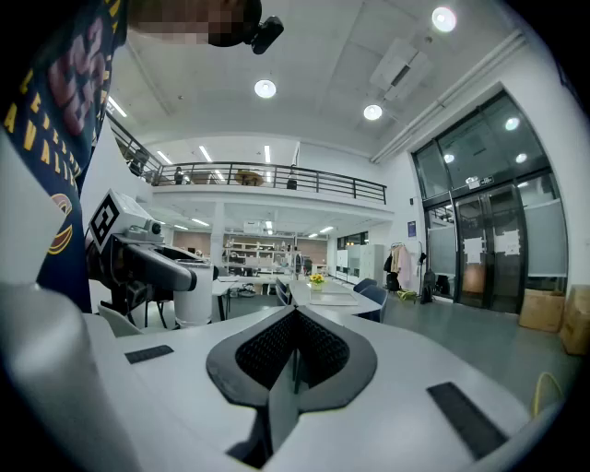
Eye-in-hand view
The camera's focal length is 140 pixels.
[request] Find the distance between the surface at (394,222) and the surface at (379,126). Report lengths in feet.
[reply] From the surface at (394,222) to the surface at (379,126) it is 12.1 ft.
[request] distance camera the surface at (379,126)
Report lengths in feet.
[reply] In this image, the depth of the surface at (379,126) is roughly 13.0 ft.
[request] Distance from the surface at (418,270) to the surface at (238,201)? Report lengths in feet.
[reply] Between the surface at (238,201) and the surface at (418,270), the distance is 16.5 ft.
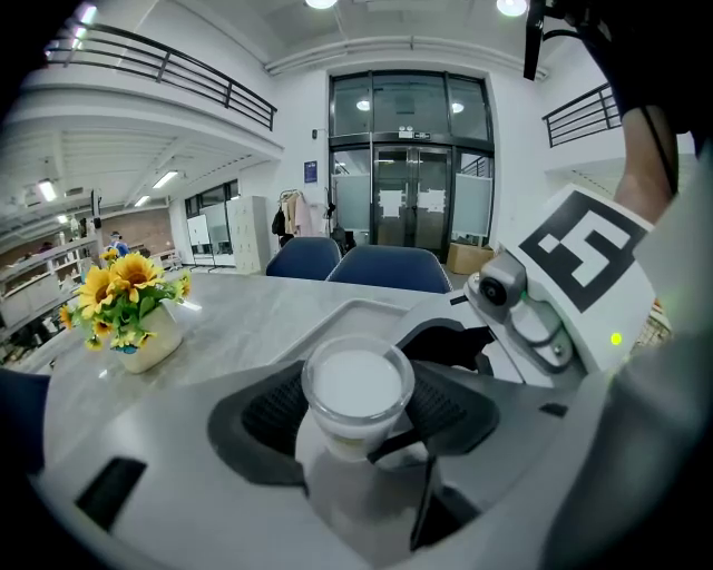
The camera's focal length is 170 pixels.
[request] Find the distance between the surface at (306,337) and the surface at (413,150). Report lengths in feet.
[reply] From the surface at (306,337) to the surface at (413,150) it is 13.1 ft.
[request] distance camera the surface at (245,207)
Report lengths in feet.
[reply] In this image, the depth of the surface at (245,207) is roughly 10.5 ft.
[request] Distance from the surface at (319,203) to the surface at (261,354)? Report lengths in feet.
[reply] Between the surface at (261,354) and the surface at (319,203), the distance is 11.4 ft.
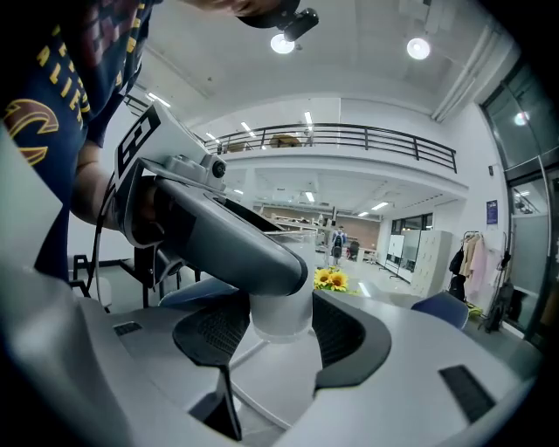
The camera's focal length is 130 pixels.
[request] Find the distance between the surface at (246,168) and the surface at (210,146). Report lengths in feet.
[reply] From the surface at (246,168) to the surface at (210,146) it is 8.2 ft.
[request] distance camera the surface at (246,168)
Report lengths in feet.
[reply] In this image, the depth of the surface at (246,168) is roughly 10.4 ft.
[request] Distance from the surface at (261,108) to the surface at (253,185)? Report lengths in feet.
[reply] Between the surface at (253,185) and the surface at (261,108), the distance is 13.1 ft.
